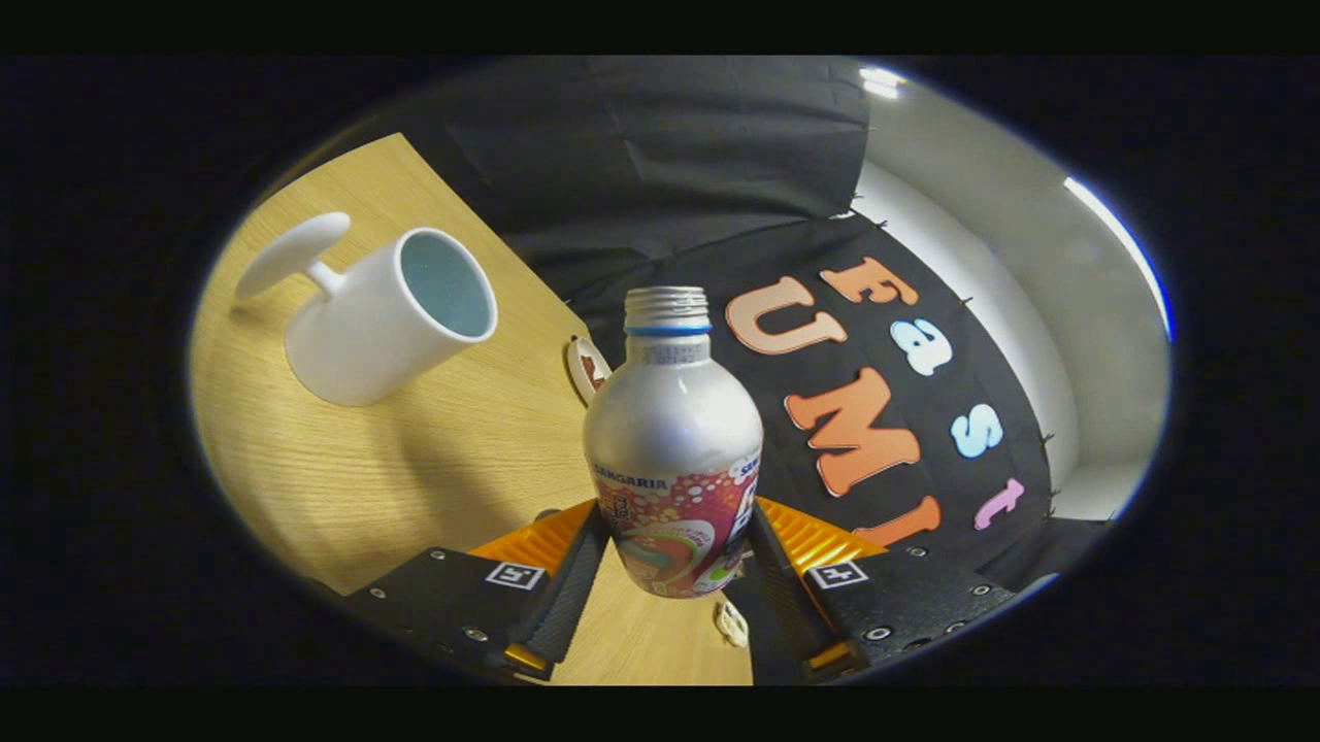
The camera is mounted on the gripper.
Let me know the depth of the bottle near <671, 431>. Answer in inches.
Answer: 3.8
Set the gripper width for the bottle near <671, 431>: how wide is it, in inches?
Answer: 2.3
